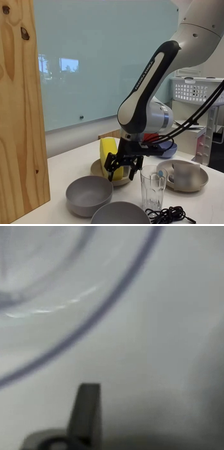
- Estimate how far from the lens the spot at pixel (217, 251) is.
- roughly 0.235 meters
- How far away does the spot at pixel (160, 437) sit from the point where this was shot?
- roughly 0.269 meters
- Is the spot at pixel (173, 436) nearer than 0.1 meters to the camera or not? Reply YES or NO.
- NO
